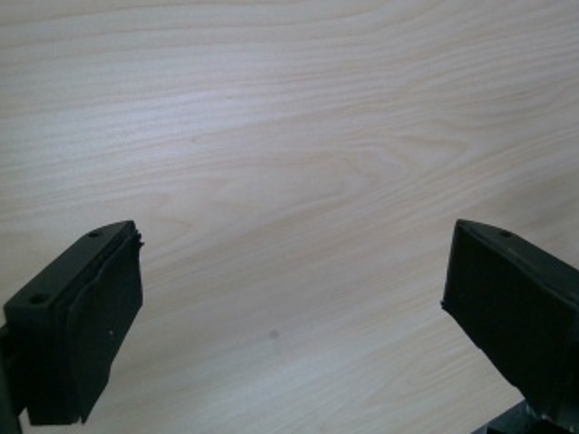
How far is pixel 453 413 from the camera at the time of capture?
0.344 meters

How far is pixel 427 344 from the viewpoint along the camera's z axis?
0.328 metres

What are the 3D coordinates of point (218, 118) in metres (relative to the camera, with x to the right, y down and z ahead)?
(-0.045, -0.062, 0.244)

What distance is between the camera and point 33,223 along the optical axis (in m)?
0.200

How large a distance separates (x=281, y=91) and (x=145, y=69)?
0.289 ft

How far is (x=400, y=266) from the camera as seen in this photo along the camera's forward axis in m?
0.314

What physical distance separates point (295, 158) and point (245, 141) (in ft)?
0.124

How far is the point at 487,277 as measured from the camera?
8.8 centimetres

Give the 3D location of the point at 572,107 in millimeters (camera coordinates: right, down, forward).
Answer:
(273, -106, 403)

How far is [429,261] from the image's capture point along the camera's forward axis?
0.327 m

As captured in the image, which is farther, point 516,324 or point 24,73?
point 24,73

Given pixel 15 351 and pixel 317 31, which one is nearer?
pixel 15 351

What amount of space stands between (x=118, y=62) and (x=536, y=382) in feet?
0.769

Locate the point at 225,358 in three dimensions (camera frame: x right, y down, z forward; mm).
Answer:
(-42, 92, 251)

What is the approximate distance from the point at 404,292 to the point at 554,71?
26.3cm

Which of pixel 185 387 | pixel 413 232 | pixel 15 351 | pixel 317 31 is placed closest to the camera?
pixel 15 351

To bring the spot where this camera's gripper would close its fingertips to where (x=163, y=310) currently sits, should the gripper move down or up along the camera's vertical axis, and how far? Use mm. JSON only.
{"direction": "down", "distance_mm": 49}

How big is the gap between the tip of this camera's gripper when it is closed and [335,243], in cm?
17.6

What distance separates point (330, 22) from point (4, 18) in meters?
0.200

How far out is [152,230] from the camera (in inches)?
9.00

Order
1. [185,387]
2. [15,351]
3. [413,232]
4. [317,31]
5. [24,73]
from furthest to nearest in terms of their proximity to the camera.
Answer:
1. [413,232]
2. [317,31]
3. [185,387]
4. [24,73]
5. [15,351]

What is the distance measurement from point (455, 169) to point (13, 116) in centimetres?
31.6

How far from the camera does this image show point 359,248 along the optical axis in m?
0.296

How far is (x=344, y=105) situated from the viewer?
0.286 m

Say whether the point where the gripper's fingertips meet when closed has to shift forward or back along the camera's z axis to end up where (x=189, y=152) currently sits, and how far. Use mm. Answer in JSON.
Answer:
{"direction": "forward", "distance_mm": 123}

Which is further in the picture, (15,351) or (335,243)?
(335,243)

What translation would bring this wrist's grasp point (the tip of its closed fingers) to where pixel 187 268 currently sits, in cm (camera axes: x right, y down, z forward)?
(-6.3, 2.4, 12.4)
